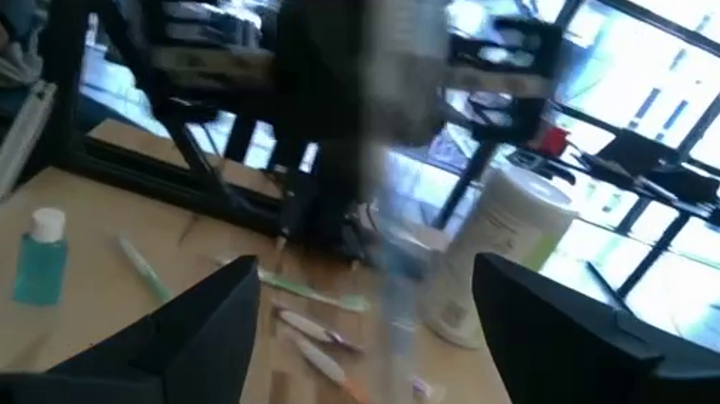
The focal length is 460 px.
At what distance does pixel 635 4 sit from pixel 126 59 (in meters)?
3.992

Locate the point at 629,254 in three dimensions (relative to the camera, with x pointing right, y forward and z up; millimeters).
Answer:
(2140, 3829, -419)

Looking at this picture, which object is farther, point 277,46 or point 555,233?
point 555,233

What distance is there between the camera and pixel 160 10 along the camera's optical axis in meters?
0.194

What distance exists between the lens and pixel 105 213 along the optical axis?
0.528m

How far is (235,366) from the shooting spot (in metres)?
0.085

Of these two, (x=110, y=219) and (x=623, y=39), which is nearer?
(x=110, y=219)

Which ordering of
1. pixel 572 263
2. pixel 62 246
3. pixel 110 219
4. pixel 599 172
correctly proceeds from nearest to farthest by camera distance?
pixel 62 246 → pixel 110 219 → pixel 599 172 → pixel 572 263

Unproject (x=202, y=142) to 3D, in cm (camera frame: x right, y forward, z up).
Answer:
(-21.1, 60.3, 8.0)

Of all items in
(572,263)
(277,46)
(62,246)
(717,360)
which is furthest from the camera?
(572,263)

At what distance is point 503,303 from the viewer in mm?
93

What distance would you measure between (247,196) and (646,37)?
13.006 ft

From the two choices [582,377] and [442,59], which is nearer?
[582,377]

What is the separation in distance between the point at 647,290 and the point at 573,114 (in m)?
1.453

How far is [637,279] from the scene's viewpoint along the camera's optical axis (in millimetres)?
3424

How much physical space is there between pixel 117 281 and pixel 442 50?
40.0 cm

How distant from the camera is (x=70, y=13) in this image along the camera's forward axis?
1.571 ft

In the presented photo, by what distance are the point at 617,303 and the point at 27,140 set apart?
3.546 m

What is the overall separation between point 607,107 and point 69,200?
4108 millimetres

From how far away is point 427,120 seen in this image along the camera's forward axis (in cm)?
20.5

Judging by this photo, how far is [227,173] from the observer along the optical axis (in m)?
0.709

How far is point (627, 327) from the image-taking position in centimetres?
7.2

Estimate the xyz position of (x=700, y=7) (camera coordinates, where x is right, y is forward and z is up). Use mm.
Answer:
(2507, 3524, 1437)
